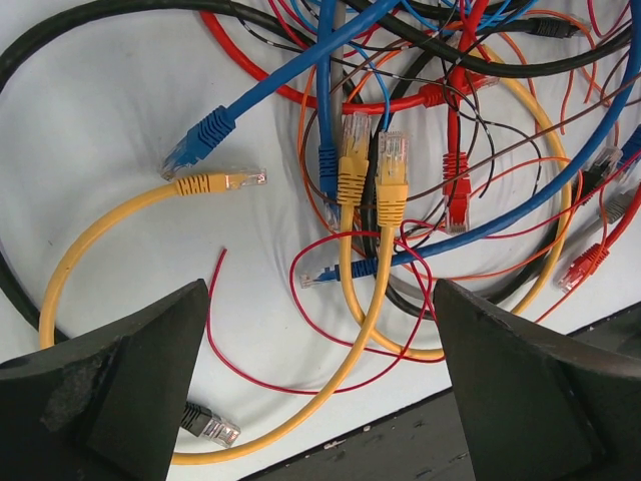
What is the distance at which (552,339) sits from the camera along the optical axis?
0.289 feet

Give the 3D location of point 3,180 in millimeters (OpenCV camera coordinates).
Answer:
(-138, -27, 167)

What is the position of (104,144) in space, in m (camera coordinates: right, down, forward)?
(-0.100, -0.045, 0.176)

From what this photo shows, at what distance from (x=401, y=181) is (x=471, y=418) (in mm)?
93

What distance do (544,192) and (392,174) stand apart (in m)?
0.094

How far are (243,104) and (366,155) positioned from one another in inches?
2.44

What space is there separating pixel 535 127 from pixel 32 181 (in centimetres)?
28.7

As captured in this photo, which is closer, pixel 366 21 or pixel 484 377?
pixel 484 377

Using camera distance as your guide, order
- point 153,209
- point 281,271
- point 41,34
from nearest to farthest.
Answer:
point 41,34, point 153,209, point 281,271

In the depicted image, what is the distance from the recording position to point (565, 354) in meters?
0.078

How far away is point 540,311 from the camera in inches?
11.98

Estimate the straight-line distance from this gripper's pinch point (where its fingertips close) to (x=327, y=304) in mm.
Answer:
90

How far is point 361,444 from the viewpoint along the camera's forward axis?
274 mm

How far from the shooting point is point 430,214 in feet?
0.805

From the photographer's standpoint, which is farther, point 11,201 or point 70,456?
point 11,201

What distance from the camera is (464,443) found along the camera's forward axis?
1.009ft

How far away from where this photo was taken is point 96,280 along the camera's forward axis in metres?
0.189

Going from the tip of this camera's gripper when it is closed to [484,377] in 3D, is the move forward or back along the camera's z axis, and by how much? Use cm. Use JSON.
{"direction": "back", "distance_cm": 4.6}

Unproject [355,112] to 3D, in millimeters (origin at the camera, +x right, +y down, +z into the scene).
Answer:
(15, -63, 189)

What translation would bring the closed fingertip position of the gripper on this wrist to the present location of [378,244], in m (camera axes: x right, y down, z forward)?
(0.032, -0.017, 0.070)

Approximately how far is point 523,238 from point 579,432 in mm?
239

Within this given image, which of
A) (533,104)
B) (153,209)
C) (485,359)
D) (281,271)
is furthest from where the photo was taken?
(533,104)

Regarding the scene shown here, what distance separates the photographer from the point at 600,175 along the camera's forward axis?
0.273 meters

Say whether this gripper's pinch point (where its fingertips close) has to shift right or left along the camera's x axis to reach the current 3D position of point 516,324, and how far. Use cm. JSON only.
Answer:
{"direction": "right", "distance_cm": 5.0}

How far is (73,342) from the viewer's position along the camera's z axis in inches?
3.50

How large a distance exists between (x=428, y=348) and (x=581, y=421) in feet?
0.707

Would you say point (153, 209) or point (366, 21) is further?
point (153, 209)
